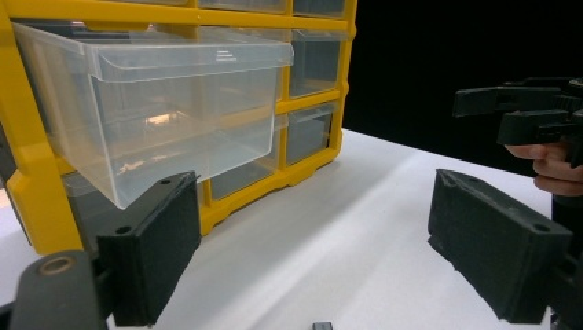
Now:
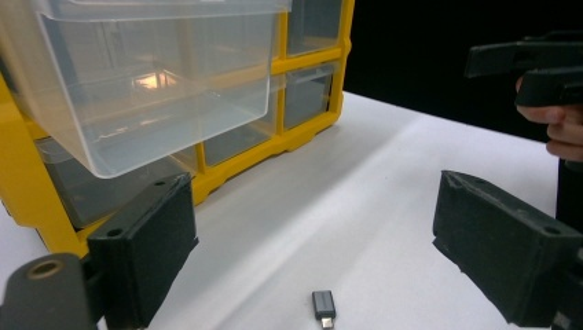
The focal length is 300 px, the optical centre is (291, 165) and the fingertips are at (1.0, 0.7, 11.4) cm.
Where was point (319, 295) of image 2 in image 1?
[320, 326]
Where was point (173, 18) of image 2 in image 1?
[191, 76]
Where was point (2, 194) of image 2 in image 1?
[27, 225]
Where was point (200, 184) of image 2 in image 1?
[206, 217]
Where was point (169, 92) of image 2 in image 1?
[182, 132]
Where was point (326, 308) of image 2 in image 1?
out of view
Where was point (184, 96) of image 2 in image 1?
[196, 135]
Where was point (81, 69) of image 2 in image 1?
[106, 111]
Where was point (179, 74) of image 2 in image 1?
[191, 115]
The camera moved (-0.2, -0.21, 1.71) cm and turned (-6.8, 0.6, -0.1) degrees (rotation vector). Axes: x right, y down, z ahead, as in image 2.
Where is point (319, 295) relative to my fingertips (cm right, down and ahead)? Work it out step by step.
Match in image 1: (320, 326)
Lens distortion: small
With the camera's turn undone = (320, 326) rotated by (6.8, -0.6, 0.1) degrees = (315, 283)
Shift in y = 283 − 295 = -12 px
Pixels from centre = 283 − 165 = 118 px
Depth = (focal length × move down − pixels from centre × move ahead) / shift = (300 × (-0.21) − 118 × 1.71) / (-12) = (-63 − 201.78) / (-12) = -264.78 / (-12) = 22.1 cm
Right of the camera = (x − centre x) × depth / focal length = (319 − 291) × 22.1 / 300 = 2.1 cm
Down from the camera = (y − centre y) × depth / focal length = (295 − 165) × 22.1 / 300 = 9.6 cm
Offset = (right, down, depth) − fingertips = (2.1, 9.6, 22.1) − (1.0, 0.7, 11.4) = (1.1, 8.9, 10.7) cm
If I closed now, would that point be between the fingertips? no
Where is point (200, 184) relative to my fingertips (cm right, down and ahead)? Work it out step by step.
Match in image 1: (206, 217)
Lens distortion: small
With the camera's turn undone = (206, 217) rotated by (6.8, -0.6, 0.1) degrees = (204, 181)
Shift in x = 204 − 200 = 4 px, too small to triangulate
Estimated depth ≈ 29.2 cm
Right of the camera ≈ -9.0 cm
Down from the camera ≈ 1.9 cm
Offset = (right, down, depth) − fingertips = (-9.0, 1.9, 29.2) − (1.0, 0.7, 11.4) = (-10.0, 1.2, 17.8) cm
If I closed now, would that point be between the fingertips? no
